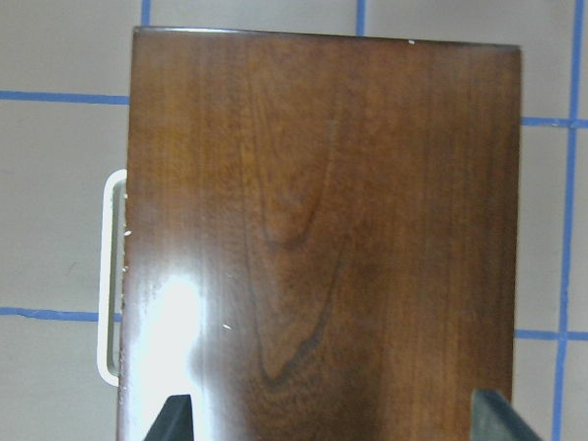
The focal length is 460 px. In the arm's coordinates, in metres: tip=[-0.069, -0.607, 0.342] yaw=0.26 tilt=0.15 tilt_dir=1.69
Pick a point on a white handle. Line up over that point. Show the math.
White handle: pixel (114, 186)
Where the gripper would land: (310, 334)
Offset right in the image ≈ -0.157 m
Offset up in the image ≈ 0.113 m
Image right, in the arm's axes = (cos(yaw), sin(yaw)) = (cos(0.26), sin(0.26)) = (0.966, 0.257)
Image up, in the arm's axes = (-sin(yaw), cos(yaw)) = (-0.257, 0.966)
Move = offset right × image right + offset up × image up = -0.157 × (0.966, 0.257) + 0.113 × (-0.257, 0.966) = (-0.181, 0.069) m
Goal = tip + move = (-0.069, -0.607) + (-0.181, 0.069) = (-0.250, -0.538) m
Length of the move = √((-0.181)² + 0.069²) = 0.194 m
Lined up to begin with (within 0.02 m)? 0.194 ≥ 0.02, so no
